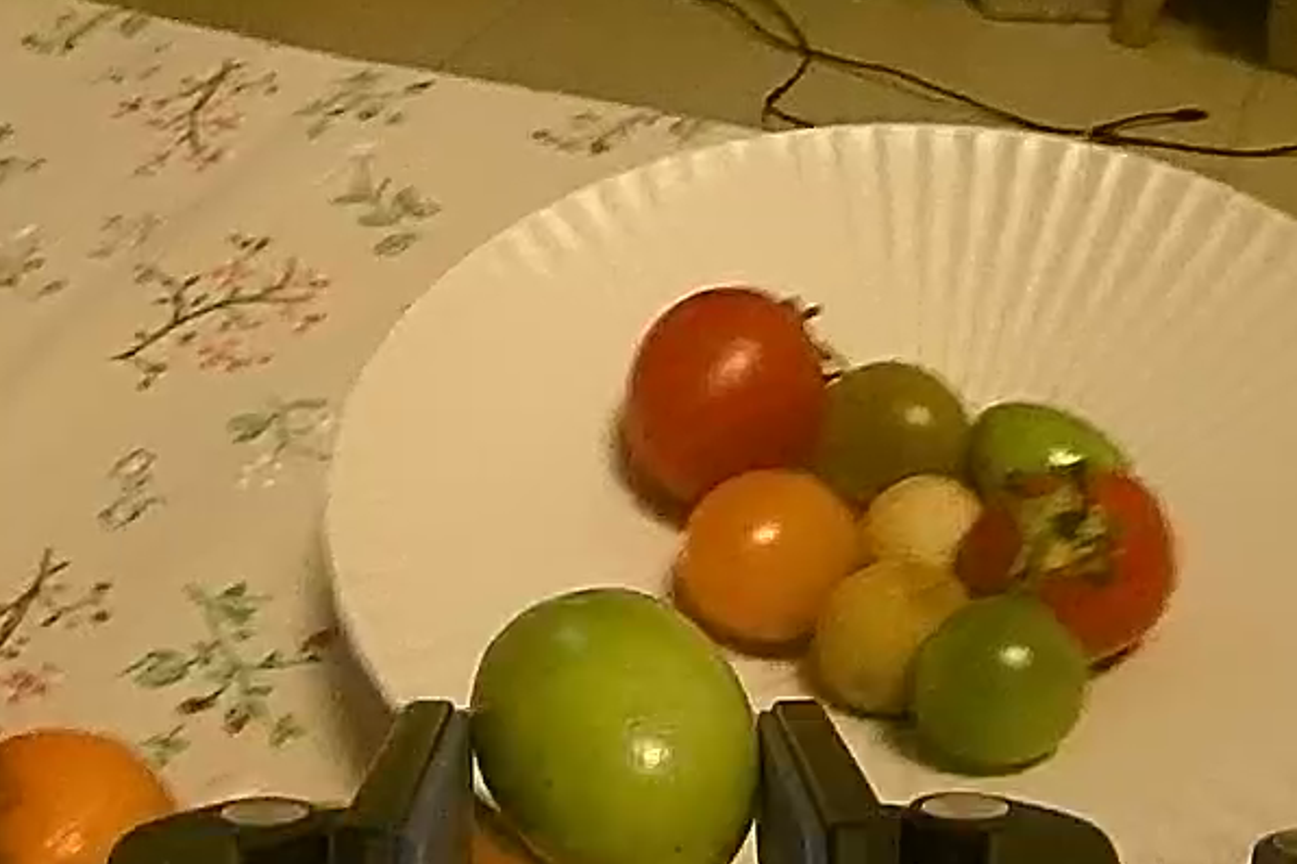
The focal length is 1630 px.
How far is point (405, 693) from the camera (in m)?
0.197
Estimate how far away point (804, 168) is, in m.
0.290
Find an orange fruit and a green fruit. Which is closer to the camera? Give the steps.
Orange fruit: pixel (59, 795), depth ≈ 19.1 cm
Green fruit: pixel (616, 727), depth ≈ 11.7 cm
Depths: 11.7 < 19.1
Answer: green fruit
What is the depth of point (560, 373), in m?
0.262
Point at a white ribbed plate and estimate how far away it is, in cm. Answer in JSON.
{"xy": [1269, 384], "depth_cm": 24.7}
